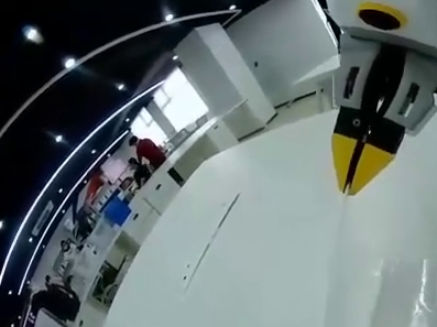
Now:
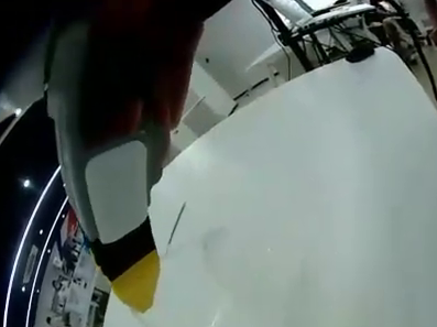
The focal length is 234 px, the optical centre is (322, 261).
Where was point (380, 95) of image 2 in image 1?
[432, 139]
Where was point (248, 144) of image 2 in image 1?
[309, 155]
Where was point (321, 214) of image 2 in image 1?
[382, 224]
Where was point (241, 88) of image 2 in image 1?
[284, 98]
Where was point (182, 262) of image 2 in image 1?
[234, 244]
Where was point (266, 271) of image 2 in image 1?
[331, 261]
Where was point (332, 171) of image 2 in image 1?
[392, 194]
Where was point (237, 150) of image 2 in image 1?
[297, 158]
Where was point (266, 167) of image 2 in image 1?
[330, 179]
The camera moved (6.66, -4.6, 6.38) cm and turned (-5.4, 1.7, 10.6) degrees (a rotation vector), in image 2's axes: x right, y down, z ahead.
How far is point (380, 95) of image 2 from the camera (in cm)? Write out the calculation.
In image 1: (432, 139)
Lens distortion: too large to triangulate
Estimated depth ≈ 32.9 cm
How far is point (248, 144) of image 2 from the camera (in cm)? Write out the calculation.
In image 1: (309, 155)
Lens distortion: too large to triangulate
Estimated depth ≈ 47.8 cm
